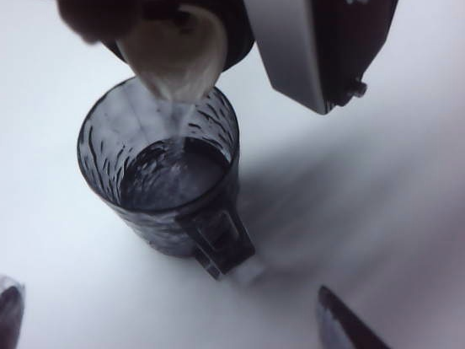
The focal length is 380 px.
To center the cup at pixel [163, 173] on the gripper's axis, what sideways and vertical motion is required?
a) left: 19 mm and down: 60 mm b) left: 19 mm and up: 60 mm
a

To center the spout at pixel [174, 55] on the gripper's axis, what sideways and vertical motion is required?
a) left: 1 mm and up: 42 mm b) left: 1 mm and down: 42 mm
a

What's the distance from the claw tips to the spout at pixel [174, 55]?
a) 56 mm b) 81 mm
b

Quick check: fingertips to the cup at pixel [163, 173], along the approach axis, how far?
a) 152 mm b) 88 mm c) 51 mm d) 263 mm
a

